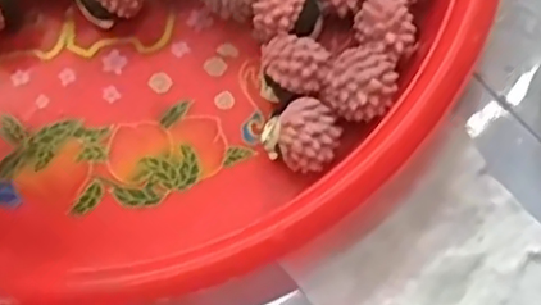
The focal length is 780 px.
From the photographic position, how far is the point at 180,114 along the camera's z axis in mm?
237

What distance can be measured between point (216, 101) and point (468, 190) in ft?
0.260

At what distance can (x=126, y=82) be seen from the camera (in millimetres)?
242

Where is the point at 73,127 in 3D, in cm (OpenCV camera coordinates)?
(-5.9, -0.7, 23.8)

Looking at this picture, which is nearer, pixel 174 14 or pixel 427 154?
pixel 427 154

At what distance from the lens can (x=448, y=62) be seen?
20.5 centimetres

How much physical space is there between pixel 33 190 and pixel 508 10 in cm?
15.3

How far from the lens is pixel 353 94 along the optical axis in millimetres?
213

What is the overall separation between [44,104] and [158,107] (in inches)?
1.38

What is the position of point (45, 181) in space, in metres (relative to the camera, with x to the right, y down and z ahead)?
(-0.066, 0.009, 0.232)

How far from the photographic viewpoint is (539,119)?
0.227m

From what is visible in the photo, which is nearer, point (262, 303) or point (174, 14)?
point (262, 303)

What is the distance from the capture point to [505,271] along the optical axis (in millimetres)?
212

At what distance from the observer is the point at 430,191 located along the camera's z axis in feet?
0.722

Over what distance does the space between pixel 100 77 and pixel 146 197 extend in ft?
0.140

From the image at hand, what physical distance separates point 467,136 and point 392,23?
1.54 inches

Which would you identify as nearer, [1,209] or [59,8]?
[1,209]

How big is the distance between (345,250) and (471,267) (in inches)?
1.40

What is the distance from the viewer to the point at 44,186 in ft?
0.757

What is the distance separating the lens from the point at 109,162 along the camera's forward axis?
23.3cm

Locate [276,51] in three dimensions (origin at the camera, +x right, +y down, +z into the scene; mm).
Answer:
(2, -28, 218)
